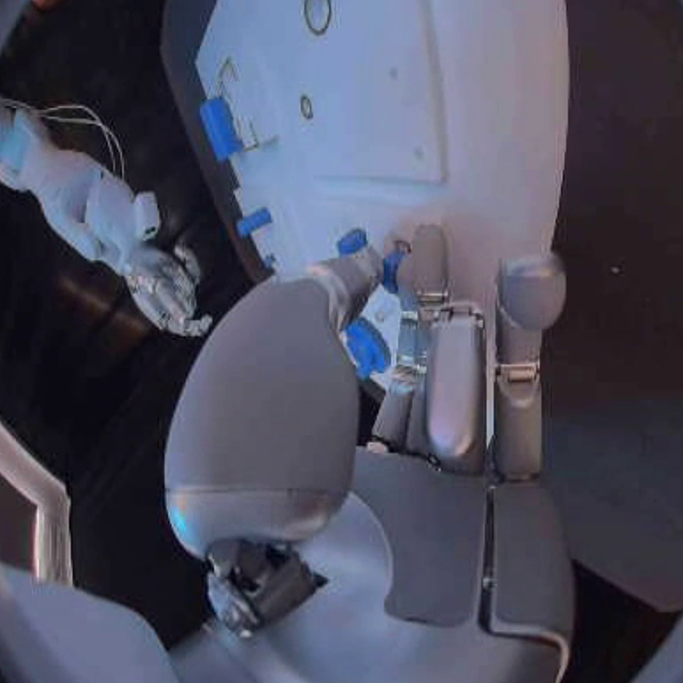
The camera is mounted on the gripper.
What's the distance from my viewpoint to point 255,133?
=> approximately 6.3 in
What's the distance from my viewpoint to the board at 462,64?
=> approximately 2.3 in
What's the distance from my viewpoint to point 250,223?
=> approximately 8.8 in
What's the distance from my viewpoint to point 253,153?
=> approximately 8.2 in
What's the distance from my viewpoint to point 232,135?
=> approximately 7.9 in
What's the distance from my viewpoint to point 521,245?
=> approximately 3.3 in
